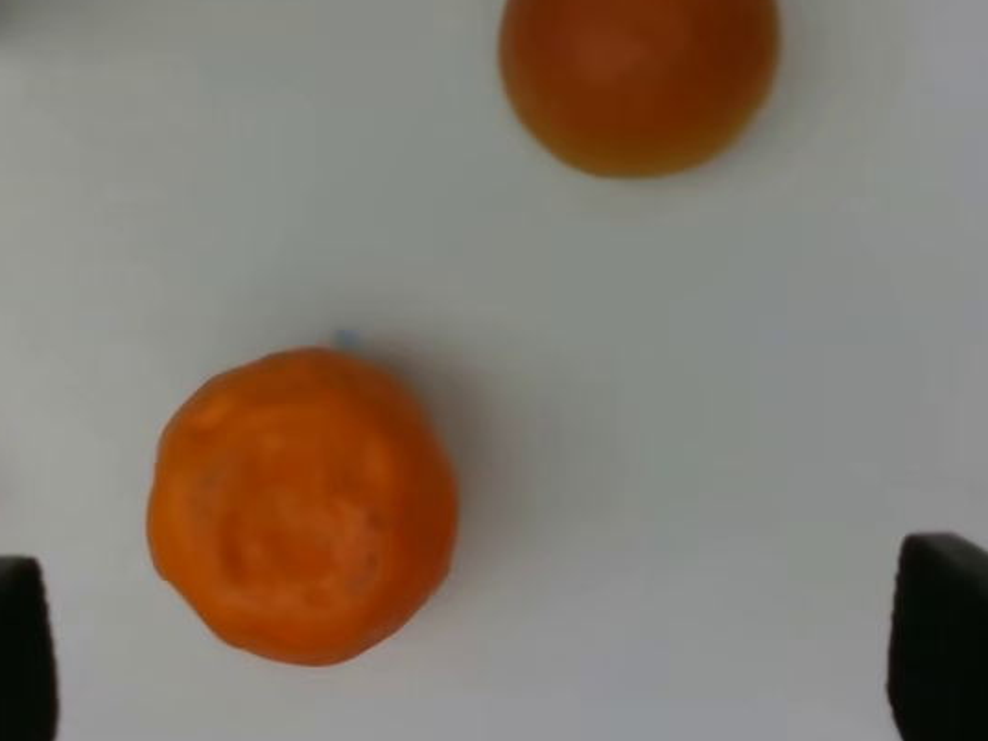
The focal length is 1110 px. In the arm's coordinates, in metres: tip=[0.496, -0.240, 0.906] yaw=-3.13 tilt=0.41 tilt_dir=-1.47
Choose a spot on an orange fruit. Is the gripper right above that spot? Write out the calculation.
Orange fruit: at (303, 507)
Where the gripper would land: (475, 446)
Offset right in the image: about -0.039 m
Offset up in the image: about -0.009 m
Image right, in the arm's axes = (cos(yaw), sin(yaw)) = (cos(-3.13), sin(-3.13)) = (-1.000, -0.012)
Image up, in the arm's axes = (-sin(yaw), cos(yaw)) = (0.012, -1.000)
Move = offset right * image right + offset up * image up = -0.039 * (-1.000, -0.012) + (-0.009) * (0.012, -1.000) = (0.039, 0.009) m
Target = tip + move = (0.496, -0.240) + (0.039, 0.009) = (0.535, -0.231) m
Distance to move = sqrt(0.039^2 + 0.009^2) = 0.040 m
Lined up (within 0.02 m)? 0.040 >= 0.02, so no
